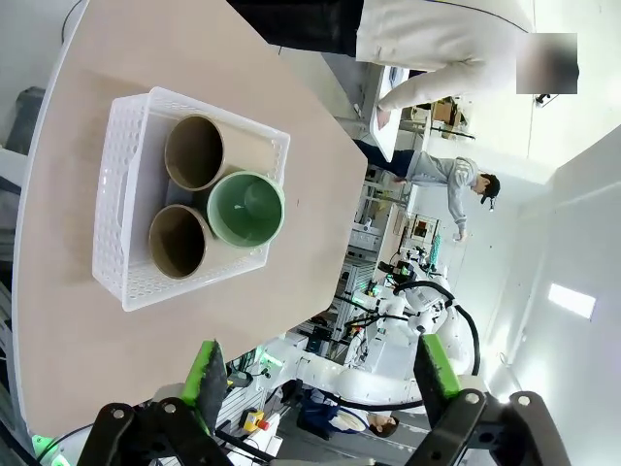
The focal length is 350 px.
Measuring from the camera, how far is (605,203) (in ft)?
6.830

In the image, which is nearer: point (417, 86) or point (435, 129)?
point (417, 86)

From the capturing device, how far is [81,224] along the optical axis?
0.307 m

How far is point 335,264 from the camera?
46.03 inches

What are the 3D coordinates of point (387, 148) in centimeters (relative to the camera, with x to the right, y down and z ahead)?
(36.8, -42.9, 161.0)

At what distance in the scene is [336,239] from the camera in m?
1.111

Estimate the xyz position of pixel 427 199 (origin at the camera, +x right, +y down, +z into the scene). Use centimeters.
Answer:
(118.6, -39.2, 341.3)

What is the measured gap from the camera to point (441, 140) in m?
3.950

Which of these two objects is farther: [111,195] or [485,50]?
[485,50]

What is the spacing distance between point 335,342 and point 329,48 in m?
2.250

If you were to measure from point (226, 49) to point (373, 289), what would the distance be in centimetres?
250.1

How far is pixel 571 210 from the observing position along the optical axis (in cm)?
276.3

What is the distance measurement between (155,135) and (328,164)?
1.870 feet

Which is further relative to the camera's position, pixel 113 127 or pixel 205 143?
pixel 205 143

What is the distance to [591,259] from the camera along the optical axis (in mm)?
2185

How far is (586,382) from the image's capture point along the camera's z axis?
5.672 feet

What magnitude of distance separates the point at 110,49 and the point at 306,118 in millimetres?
478

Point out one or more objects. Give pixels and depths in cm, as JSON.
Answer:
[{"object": "mint green cup", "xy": [247, 208], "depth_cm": 40.9}]
